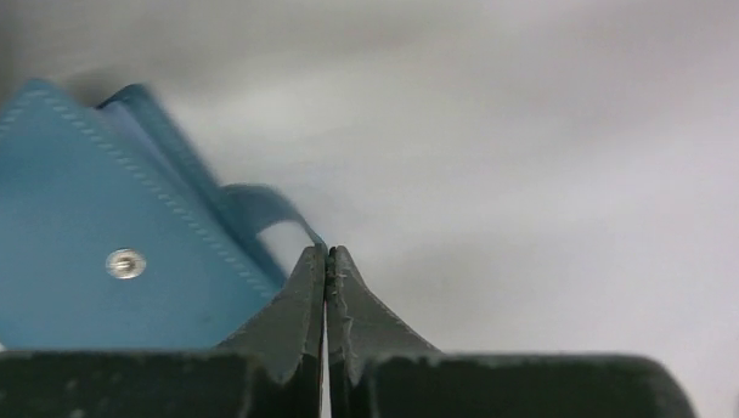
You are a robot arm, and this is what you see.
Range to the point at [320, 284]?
roughly 11.1 cm

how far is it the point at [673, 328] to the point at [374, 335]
roughly 20.7 cm

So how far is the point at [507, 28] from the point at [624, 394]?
roughly 20.0 cm

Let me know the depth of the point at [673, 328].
roughly 24.0 cm

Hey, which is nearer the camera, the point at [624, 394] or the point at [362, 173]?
the point at [624, 394]

